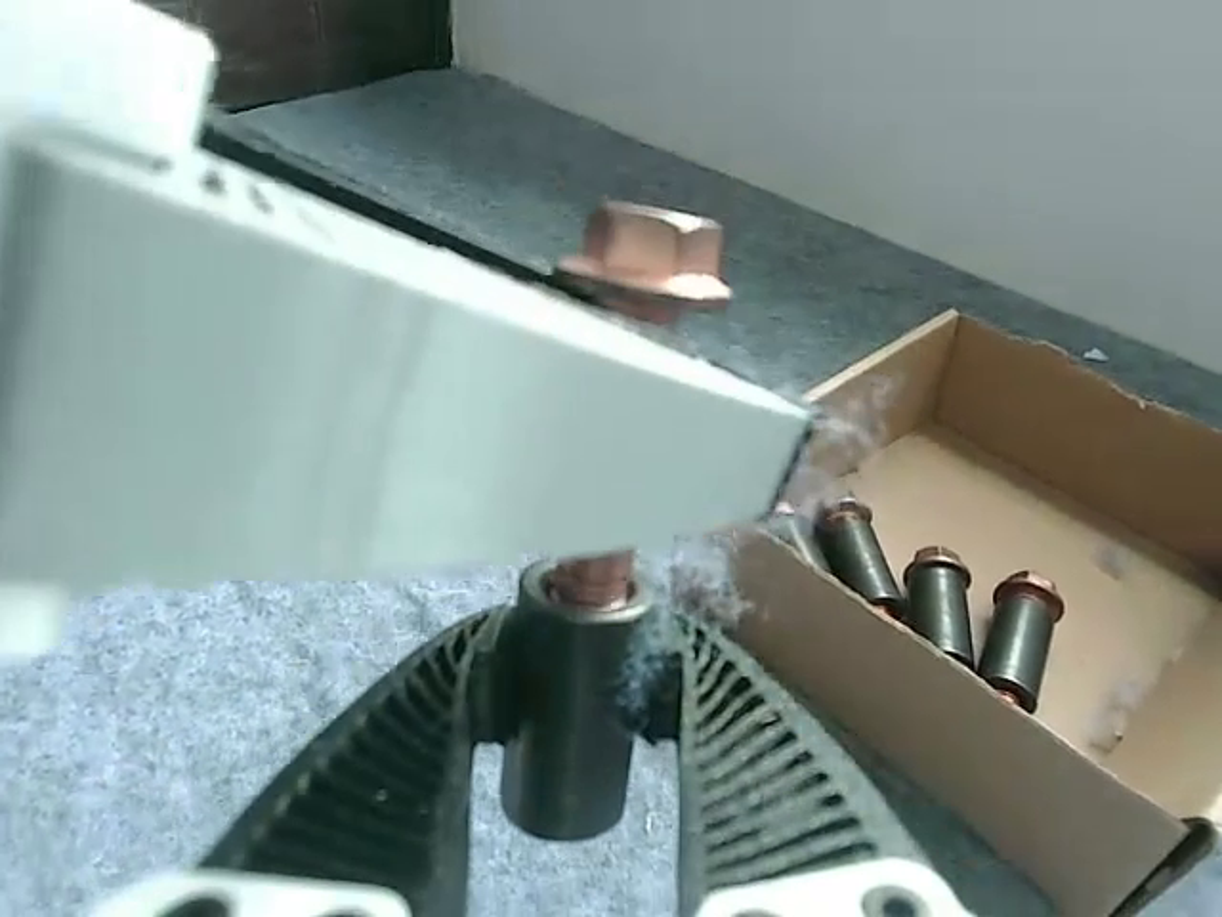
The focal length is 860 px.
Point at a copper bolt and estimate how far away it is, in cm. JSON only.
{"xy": [646, 262], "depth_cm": 9.2}
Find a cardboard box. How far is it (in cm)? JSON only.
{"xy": [1007, 457], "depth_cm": 34.1}
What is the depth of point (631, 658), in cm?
10.6
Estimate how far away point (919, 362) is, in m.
0.329
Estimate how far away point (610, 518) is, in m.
0.076
